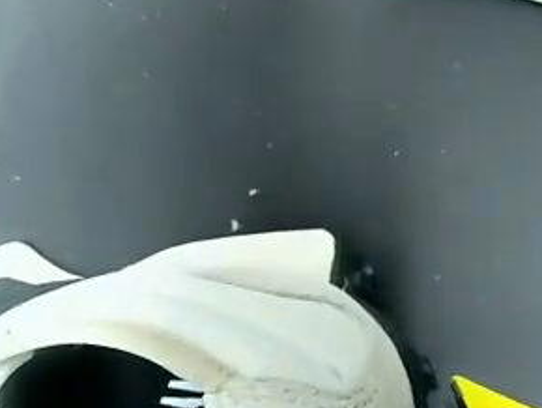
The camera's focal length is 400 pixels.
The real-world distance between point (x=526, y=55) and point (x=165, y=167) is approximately 0.163 metres.
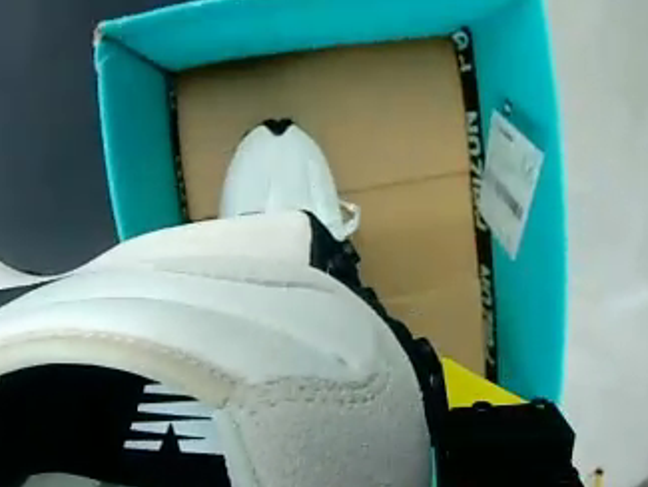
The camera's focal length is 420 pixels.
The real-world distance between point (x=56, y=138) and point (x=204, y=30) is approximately 0.219 metres.
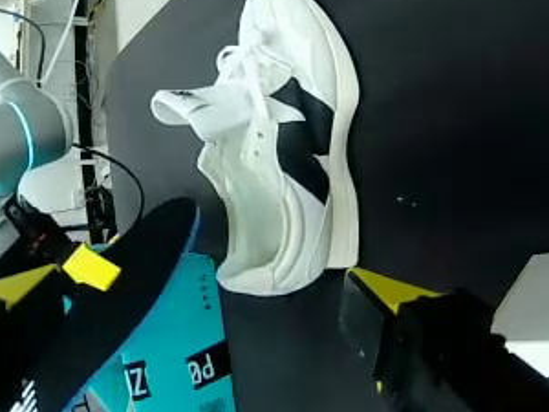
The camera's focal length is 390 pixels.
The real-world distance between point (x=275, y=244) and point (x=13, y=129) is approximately 0.319 metres.
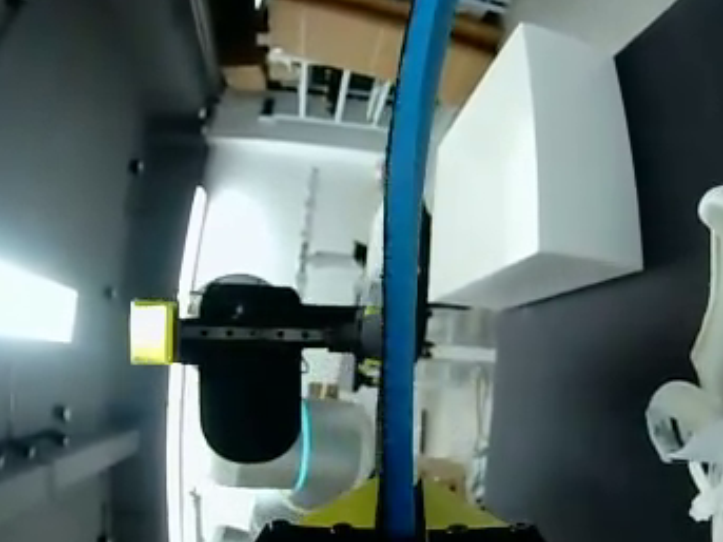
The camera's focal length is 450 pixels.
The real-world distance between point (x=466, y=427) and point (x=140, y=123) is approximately 4.537 metres.
